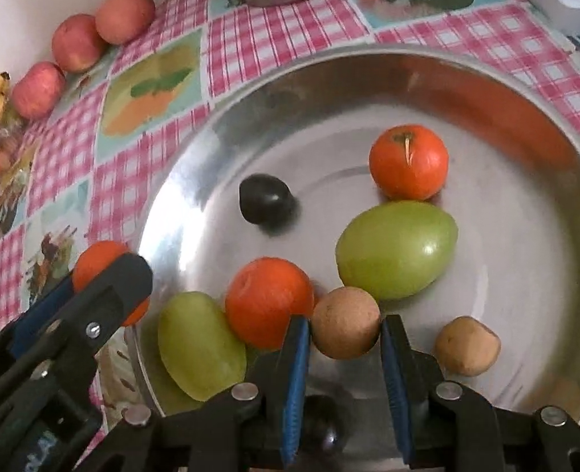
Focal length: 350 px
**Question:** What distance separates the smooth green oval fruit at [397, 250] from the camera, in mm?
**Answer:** I'd say 125 millimetres.

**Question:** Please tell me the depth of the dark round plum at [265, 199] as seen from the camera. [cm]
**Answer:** The dark round plum at [265, 199] sits about 17.2 centimetres away.

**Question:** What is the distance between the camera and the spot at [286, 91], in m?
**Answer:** About 0.183 metres.

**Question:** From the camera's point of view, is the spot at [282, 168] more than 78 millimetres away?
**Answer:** yes

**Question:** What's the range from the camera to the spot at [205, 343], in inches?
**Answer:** Around 5.5 inches.

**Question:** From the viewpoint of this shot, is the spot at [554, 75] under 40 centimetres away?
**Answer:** yes

